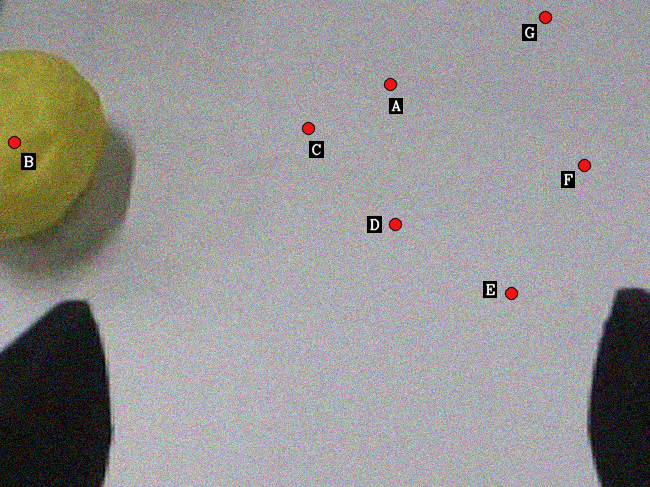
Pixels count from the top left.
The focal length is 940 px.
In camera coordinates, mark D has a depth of 40.2 centimeters.
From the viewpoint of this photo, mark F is 40.8 centimeters away.
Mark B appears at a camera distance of 37.1 centimeters.
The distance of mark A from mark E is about 12.3 centimeters.
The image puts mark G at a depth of 45.4 centimeters.
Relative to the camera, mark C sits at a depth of 43.4 centimeters.
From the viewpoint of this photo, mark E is 37.9 centimeters away.
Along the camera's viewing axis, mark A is 44.2 centimeters out.
